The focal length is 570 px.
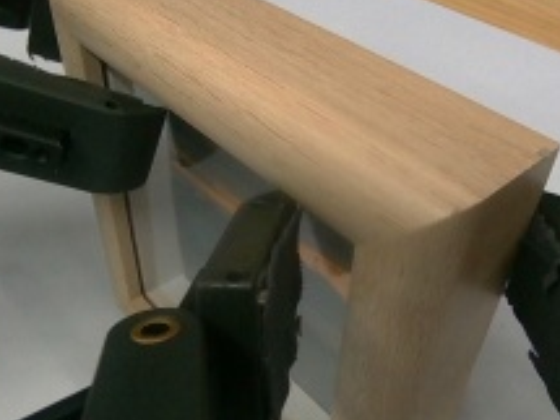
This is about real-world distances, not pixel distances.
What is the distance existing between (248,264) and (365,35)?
0.935ft

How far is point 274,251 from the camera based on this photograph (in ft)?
0.240

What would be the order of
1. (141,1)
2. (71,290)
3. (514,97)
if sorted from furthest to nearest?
1. (514,97)
2. (71,290)
3. (141,1)

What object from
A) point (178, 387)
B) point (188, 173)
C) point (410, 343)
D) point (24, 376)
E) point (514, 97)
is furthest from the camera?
point (514, 97)

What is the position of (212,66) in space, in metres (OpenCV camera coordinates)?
(-0.011, -0.023, 0.093)

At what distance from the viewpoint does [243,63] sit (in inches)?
3.64

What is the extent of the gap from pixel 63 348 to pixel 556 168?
20.9 centimetres

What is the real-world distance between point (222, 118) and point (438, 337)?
1.84 inches

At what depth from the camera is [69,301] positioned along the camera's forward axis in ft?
0.739

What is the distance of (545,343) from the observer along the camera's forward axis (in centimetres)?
8.0

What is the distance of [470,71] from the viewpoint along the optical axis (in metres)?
0.290

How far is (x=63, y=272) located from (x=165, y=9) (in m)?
0.155

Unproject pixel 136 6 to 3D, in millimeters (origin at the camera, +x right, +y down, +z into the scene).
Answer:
(-26, -37, 108)

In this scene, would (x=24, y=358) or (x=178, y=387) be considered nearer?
(x=178, y=387)

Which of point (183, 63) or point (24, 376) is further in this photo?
point (24, 376)

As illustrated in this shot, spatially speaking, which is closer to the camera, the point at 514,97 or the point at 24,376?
the point at 24,376

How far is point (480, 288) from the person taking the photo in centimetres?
8.3

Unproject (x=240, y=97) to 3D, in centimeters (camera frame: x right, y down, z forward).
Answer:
(-0.6, -1.7, 8.8)

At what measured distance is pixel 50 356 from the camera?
210mm

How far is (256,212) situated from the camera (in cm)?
8.2

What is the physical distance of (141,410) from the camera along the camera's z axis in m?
0.054

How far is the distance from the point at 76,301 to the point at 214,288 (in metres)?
0.174

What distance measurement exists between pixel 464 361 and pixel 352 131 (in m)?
0.049
